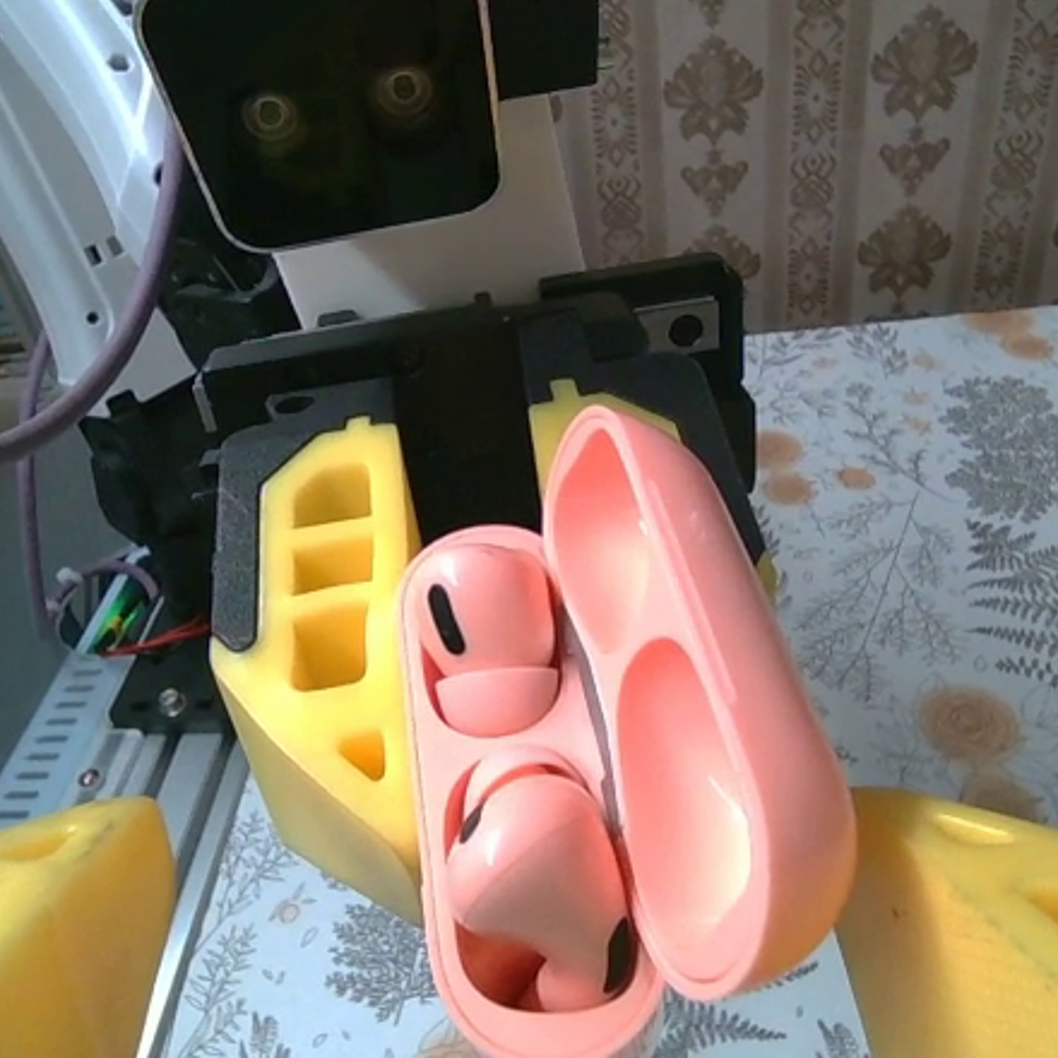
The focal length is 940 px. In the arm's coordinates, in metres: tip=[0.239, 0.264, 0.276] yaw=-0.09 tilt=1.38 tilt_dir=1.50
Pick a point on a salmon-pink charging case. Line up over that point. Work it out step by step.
Salmon-pink charging case: at (643, 662)
Spot straight below the gripper: (499, 838)
Gap right in the image ≈ 0.016 m
Gap up in the image ≈ 0.005 m
Image right, in the arm's axes = (cos(yaw), sin(yaw)) = (cos(-0.09), sin(-0.09)) = (0.996, -0.090)
Image up, in the arm's axes = (-sin(yaw), cos(yaw)) = (0.090, 0.996)
Move = gap right · image right + gap up · image up = 0.016 · (0.996, -0.090) + 0.005 · (0.090, 0.996) = (0.016, 0.004) m
Goal = tip + move = (0.239, 0.264) + (0.016, 0.004) = (0.255, 0.268) m
Length of the move = √(0.016² + 0.004²) = 0.016 m
Lined up already (within 0.02 m)? 0.016 < 0.02, so yes
